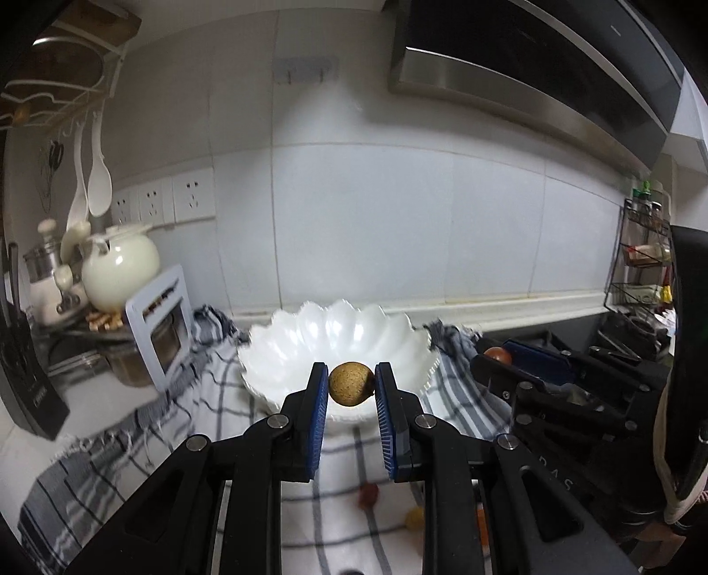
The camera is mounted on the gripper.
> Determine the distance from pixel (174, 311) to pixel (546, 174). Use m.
Somewhere around 0.833 m.
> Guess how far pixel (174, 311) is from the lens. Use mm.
The depth is 417 mm.
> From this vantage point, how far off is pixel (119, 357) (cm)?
Somewhere near 30.6 cm.
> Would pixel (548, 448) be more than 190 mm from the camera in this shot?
no
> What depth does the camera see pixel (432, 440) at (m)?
0.066 m.
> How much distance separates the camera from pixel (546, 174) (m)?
About 0.460 m.
